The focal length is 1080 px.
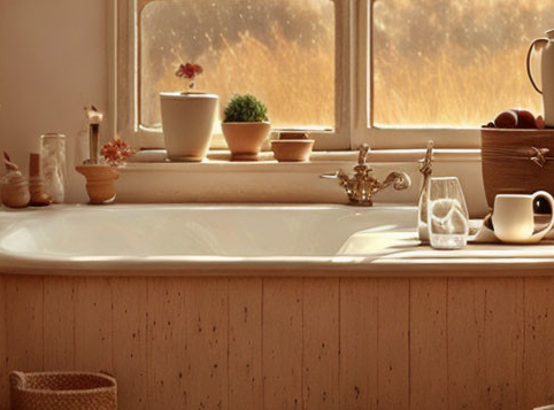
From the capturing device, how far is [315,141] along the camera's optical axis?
154 inches

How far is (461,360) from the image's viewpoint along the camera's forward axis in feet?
7.94

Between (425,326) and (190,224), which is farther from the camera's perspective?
(190,224)

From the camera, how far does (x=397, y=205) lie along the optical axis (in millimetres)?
3717

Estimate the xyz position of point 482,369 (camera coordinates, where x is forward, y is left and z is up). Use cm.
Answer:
(242, -46, -37)

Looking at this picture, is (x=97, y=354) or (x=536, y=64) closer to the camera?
(x=97, y=354)

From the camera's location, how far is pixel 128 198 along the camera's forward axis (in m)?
3.86

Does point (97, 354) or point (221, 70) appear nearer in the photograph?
point (97, 354)

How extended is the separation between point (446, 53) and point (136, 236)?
1275mm

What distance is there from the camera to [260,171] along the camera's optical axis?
378cm

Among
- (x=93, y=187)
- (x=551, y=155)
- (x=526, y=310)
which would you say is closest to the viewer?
(x=526, y=310)

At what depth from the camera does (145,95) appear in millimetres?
3951

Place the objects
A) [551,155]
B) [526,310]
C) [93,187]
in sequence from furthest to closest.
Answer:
[93,187] → [551,155] → [526,310]

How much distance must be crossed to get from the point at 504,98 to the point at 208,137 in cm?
106

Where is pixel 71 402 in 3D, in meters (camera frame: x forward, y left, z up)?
(2.44, 0.45, -0.44)

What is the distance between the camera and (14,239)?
119 inches

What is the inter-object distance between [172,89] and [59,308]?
59.6 inches

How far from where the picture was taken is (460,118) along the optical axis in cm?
385

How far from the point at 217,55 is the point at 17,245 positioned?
1208 millimetres

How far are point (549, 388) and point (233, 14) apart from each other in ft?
6.59

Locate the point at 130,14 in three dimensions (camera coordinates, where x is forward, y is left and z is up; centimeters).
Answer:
(390, 52, 68)

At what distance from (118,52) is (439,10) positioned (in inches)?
45.4

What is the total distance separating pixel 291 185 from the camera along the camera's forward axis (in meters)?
3.79
